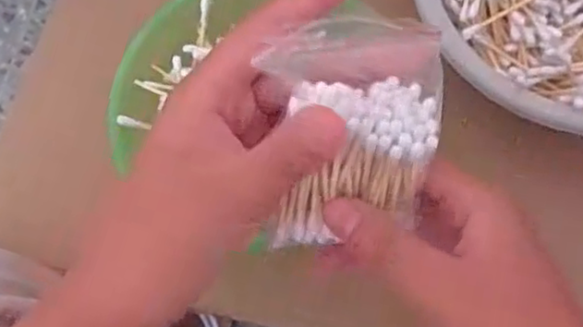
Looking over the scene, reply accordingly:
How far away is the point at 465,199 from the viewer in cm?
26.3

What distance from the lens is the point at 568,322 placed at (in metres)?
0.257

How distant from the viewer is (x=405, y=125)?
0.778ft

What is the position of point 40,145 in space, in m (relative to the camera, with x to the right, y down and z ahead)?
(-0.168, -0.014, 0.481)

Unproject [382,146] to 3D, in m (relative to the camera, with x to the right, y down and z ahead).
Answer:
(0.033, -0.006, 0.238)

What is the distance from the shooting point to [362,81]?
0.824ft

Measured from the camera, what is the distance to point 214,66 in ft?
0.802

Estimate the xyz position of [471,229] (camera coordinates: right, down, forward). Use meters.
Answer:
(0.071, 0.026, 0.263)

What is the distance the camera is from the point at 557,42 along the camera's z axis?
349 mm

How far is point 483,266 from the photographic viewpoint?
0.855 feet

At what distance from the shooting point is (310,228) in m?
0.278

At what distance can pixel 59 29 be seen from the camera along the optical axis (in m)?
0.484
